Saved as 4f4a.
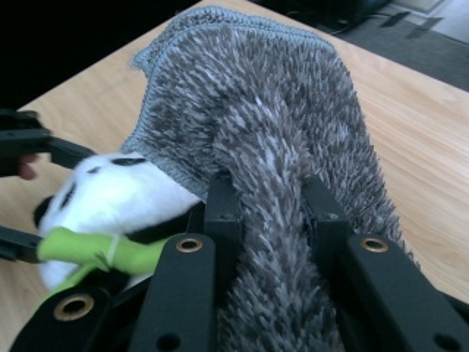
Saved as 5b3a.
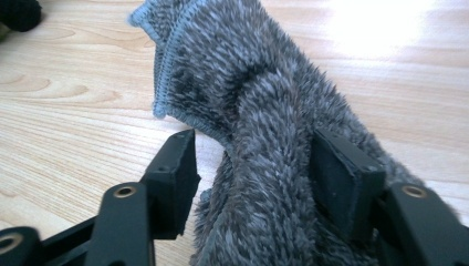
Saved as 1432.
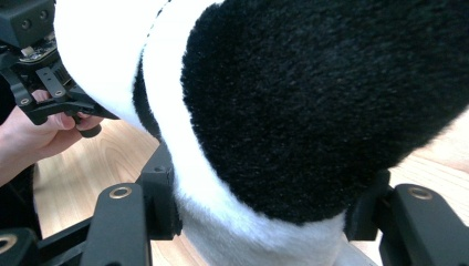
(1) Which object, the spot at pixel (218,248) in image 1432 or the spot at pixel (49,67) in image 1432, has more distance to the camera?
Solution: spot at pixel (49,67) in image 1432
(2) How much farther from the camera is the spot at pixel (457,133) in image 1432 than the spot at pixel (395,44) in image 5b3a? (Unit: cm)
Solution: 5.7
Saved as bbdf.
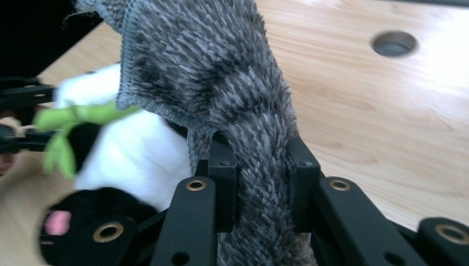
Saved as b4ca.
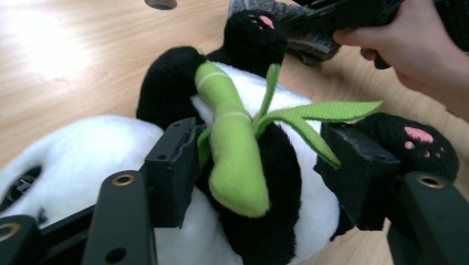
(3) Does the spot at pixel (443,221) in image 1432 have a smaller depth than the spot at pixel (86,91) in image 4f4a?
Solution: yes
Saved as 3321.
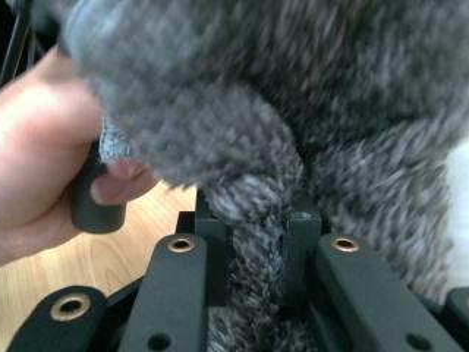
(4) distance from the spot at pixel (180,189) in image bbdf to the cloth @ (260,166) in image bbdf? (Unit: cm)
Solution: 2.7
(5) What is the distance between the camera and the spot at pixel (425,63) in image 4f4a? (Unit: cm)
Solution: 129.1
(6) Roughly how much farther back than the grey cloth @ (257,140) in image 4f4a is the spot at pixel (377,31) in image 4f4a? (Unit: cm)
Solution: 136.1
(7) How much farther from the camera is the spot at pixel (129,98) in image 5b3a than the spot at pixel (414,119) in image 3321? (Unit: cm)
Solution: 10.6
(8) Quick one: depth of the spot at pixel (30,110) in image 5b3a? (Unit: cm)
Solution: 21.2
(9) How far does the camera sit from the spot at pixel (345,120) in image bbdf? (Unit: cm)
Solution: 25.8
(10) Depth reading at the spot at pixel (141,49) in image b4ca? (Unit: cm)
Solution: 29.5
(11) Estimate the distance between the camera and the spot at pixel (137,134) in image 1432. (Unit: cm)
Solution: 36.3
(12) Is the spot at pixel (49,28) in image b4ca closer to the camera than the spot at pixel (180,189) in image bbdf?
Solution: no
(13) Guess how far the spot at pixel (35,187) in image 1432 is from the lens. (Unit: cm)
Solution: 37.4
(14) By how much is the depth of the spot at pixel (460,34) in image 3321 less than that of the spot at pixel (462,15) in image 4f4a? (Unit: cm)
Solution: 135.8
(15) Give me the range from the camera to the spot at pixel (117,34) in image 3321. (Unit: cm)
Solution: 6.3
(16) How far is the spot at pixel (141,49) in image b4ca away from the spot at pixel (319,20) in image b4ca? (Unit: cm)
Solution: 21.6
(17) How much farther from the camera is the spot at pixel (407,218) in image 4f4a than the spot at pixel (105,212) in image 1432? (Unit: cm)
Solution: 21.8
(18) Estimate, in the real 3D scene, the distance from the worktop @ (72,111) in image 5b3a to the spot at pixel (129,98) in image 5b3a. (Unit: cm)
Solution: 5.3
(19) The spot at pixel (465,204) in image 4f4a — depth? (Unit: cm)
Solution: 27.9
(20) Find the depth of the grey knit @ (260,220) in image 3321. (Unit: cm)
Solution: 7.8
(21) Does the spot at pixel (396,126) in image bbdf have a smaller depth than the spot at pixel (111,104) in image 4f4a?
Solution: yes
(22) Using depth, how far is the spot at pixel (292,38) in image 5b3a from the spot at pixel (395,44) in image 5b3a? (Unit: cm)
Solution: 6.6
